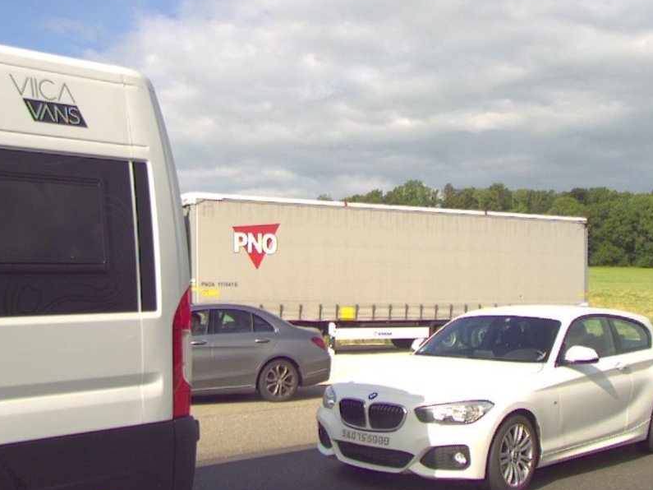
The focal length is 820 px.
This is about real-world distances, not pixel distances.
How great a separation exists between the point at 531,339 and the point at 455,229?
15.8 m

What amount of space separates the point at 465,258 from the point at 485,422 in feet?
61.5

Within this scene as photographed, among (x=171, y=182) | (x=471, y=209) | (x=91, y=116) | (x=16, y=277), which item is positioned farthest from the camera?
(x=471, y=209)

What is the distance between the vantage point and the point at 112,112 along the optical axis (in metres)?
3.63

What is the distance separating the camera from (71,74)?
3511 millimetres

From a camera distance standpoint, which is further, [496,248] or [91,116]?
[496,248]

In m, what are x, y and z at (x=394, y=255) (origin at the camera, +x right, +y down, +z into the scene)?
(1.90, 0.30, 23.27)

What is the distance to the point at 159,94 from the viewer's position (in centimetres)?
385

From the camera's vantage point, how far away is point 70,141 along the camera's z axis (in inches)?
135

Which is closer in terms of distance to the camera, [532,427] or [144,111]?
[144,111]

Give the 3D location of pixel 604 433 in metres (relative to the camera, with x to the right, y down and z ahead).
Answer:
(2.41, 1.59, 7.25)

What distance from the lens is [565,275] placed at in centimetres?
2651

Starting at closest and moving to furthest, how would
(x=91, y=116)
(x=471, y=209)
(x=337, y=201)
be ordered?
1. (x=91, y=116)
2. (x=337, y=201)
3. (x=471, y=209)

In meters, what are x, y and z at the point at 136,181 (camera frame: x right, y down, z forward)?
(-0.85, -0.28, 3.63)

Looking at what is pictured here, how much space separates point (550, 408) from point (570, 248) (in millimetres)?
20986

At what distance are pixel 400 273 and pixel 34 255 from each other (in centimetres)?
2035

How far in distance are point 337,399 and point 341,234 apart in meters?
15.8

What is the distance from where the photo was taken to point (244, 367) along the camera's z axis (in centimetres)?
1156

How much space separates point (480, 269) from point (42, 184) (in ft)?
73.0

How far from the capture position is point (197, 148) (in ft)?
12.4

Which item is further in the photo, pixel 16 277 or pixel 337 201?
pixel 337 201

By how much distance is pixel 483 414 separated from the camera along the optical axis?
238 inches

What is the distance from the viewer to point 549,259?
85.8 ft
